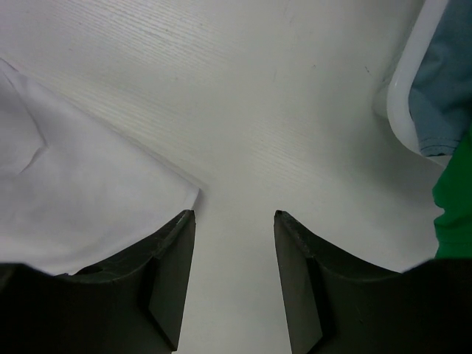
Is the horizontal gap from the bright green t-shirt at 453,198 to the right edge bigger than half the image width?
=> No
For someone behind the camera facing the same way, is the basket at 400,102 on their left-hand side?
=> No
